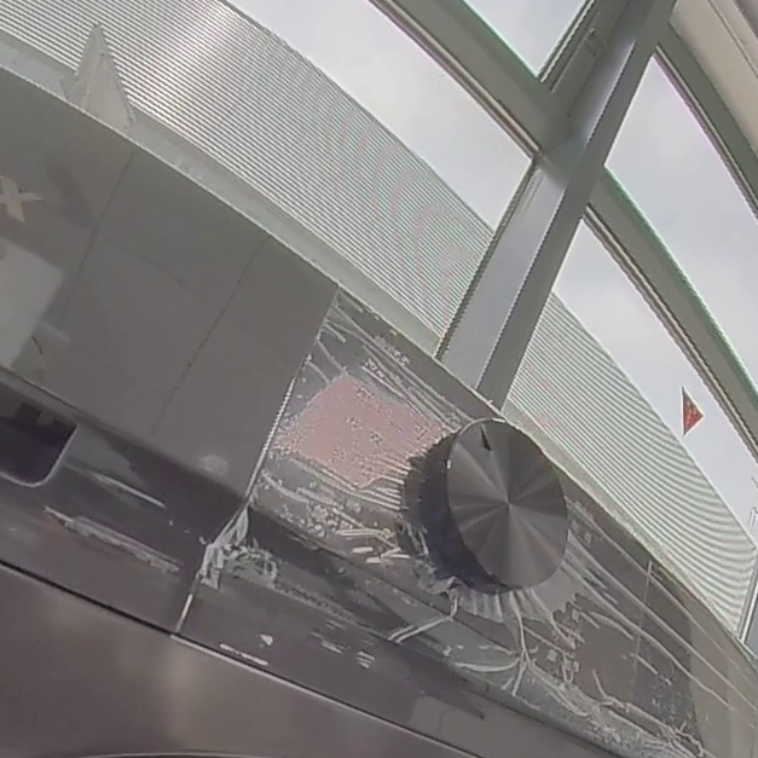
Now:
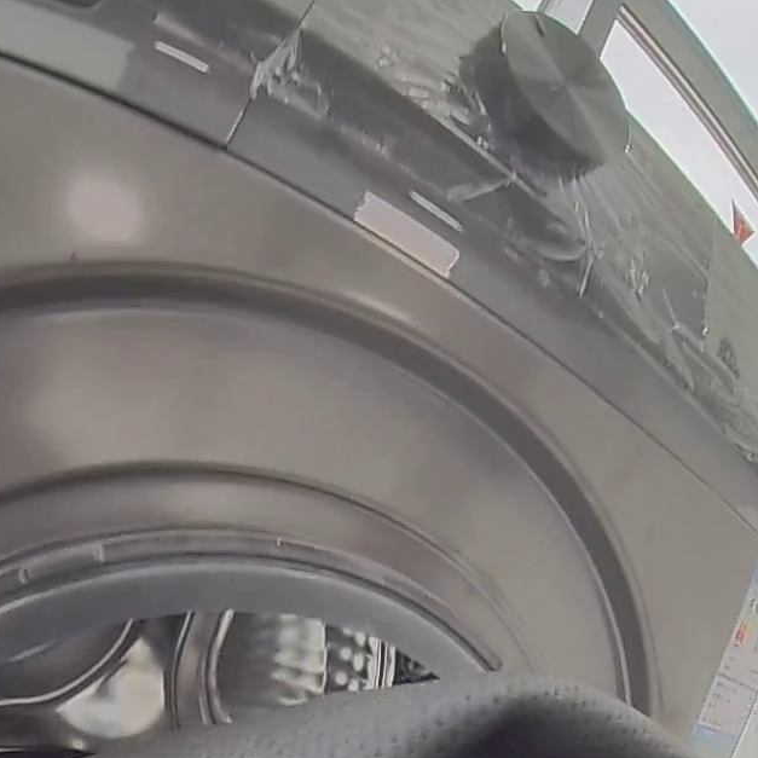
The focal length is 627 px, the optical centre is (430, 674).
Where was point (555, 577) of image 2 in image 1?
out of view
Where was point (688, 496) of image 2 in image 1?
out of view
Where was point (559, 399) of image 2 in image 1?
out of view
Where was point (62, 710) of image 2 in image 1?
out of view
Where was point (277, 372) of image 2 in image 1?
out of view
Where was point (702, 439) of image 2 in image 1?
out of view
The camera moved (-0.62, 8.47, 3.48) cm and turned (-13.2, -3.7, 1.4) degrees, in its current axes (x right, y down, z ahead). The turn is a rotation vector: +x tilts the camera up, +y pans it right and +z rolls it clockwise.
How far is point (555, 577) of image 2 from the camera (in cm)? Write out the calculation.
In image 1: out of view, so can't triangulate
Depth by eye ≈ 24.5 cm
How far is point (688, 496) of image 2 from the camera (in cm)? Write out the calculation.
In image 1: out of view, so can't triangulate
Depth by eye ≈ 26.4 cm
